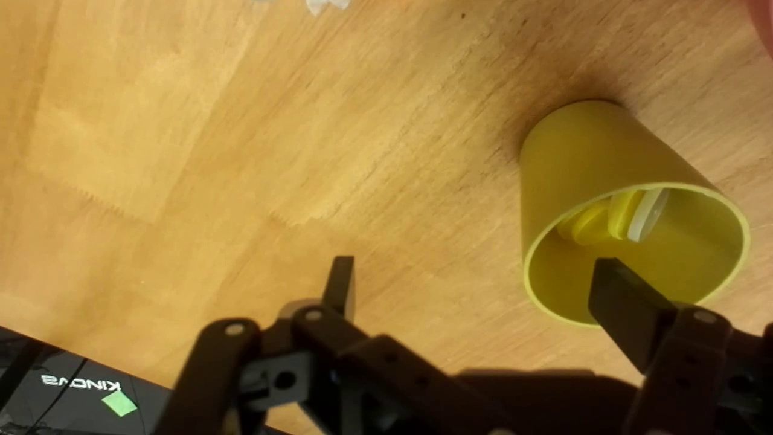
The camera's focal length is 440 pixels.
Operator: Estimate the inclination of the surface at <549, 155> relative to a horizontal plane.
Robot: 82°
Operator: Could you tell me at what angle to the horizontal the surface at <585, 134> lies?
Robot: 81°
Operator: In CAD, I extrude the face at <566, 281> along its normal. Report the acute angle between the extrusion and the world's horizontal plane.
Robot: 14°
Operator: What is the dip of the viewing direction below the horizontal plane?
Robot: 49°
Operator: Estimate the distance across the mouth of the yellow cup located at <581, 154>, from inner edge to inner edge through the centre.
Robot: 7.0 cm
